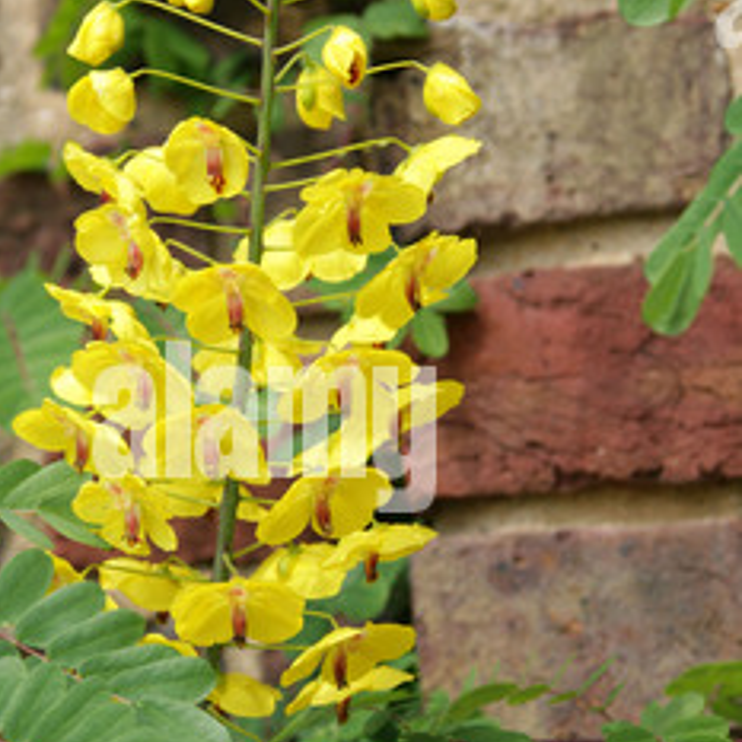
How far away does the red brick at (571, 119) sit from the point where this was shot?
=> ~82.3 cm
